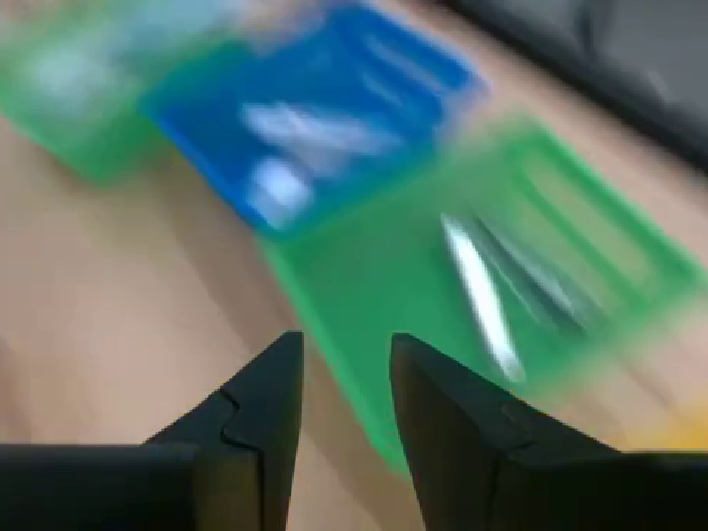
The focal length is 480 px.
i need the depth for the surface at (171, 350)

About 24 cm.

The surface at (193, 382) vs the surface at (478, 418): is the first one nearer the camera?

No.

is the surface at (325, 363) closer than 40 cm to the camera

Yes.

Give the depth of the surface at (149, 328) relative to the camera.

About 24 cm.

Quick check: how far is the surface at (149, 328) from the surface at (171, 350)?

About 2 cm.

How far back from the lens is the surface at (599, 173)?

About 30 cm.

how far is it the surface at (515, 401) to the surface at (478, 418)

About 1 cm.

